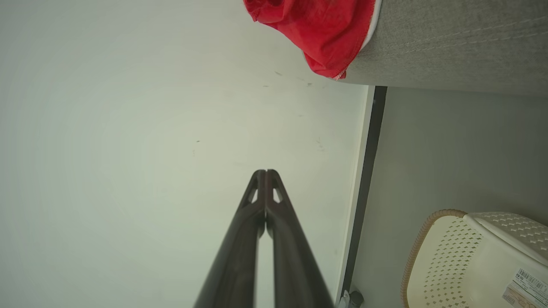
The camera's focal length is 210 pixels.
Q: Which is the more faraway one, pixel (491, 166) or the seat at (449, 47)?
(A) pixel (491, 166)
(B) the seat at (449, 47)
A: A
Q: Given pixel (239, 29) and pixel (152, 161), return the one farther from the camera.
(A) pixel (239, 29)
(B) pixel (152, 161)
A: B
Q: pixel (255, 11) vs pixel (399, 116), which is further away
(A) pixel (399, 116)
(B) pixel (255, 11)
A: A
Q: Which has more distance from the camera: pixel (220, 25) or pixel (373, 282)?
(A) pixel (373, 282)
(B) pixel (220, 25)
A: A
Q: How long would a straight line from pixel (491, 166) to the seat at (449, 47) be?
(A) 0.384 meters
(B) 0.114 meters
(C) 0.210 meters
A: A
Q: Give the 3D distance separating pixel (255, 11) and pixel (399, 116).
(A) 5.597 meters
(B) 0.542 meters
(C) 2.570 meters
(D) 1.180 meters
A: B
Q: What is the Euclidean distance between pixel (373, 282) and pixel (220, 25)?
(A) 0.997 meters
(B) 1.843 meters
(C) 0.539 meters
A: A
